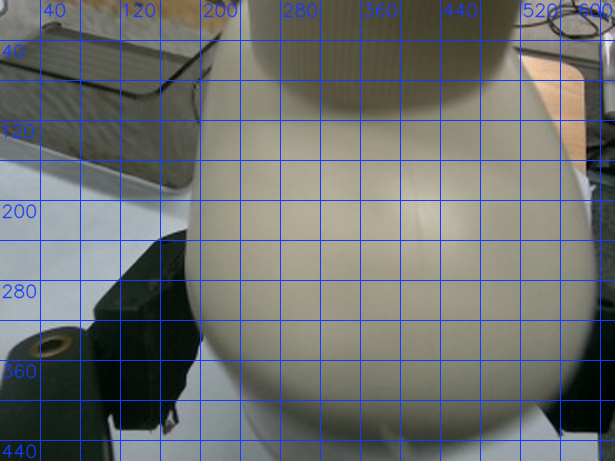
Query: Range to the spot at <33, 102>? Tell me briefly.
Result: Around 26.8 centimeters.
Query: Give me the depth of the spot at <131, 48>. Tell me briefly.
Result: Depth: 39.3 centimeters.
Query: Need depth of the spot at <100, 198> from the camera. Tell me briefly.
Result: 28.4 centimeters from the camera.
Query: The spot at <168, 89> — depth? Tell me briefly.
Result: Looks like 23.0 centimeters.
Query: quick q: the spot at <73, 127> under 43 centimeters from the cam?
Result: Yes
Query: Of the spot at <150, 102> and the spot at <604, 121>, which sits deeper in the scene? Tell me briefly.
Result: The spot at <604, 121> sits farther back.
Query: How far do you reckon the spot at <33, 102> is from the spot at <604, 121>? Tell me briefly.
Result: I get 146.3 centimeters.
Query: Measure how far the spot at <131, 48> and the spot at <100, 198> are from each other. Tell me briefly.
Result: The distance is about 18.8 centimeters.
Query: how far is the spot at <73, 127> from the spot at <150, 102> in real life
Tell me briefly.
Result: About 8.3 centimeters, straight-line.
